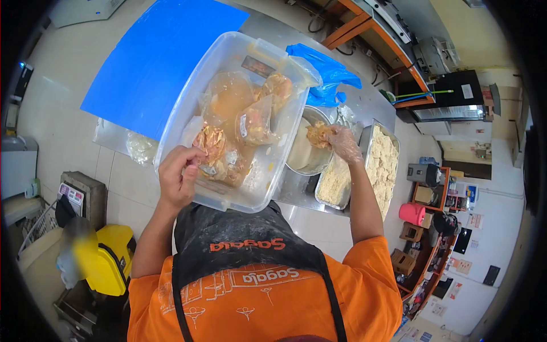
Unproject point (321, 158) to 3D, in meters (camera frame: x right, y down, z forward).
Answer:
(0.195, -0.043, 0.650)

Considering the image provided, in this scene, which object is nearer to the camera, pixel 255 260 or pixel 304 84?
pixel 255 260

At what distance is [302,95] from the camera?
43.1 cm

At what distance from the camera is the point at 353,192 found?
451mm

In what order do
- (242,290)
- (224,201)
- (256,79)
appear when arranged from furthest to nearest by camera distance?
(256,79), (224,201), (242,290)

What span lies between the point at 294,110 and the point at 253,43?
0.218 meters

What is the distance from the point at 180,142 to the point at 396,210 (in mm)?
2975

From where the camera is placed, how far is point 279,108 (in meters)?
0.482

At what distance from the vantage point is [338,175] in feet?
2.371

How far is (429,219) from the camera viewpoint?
1.889m

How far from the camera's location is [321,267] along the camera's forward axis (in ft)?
0.745

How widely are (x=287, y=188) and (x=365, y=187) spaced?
32.1 cm

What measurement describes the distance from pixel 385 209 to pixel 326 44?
1664mm

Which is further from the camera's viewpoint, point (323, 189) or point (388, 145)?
point (388, 145)

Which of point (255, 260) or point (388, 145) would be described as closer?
point (255, 260)

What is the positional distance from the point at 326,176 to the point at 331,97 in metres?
0.356

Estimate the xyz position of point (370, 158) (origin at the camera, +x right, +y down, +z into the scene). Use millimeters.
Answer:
(468, -54, 725)

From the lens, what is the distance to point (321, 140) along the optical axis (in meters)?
0.536

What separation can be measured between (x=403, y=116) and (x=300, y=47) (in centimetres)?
221.6

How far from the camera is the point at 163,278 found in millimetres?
191

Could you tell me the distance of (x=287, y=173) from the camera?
2.197ft

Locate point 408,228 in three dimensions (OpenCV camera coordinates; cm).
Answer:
(244.6, 103.9, 226.5)

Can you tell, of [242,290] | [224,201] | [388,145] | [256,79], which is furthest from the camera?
[388,145]
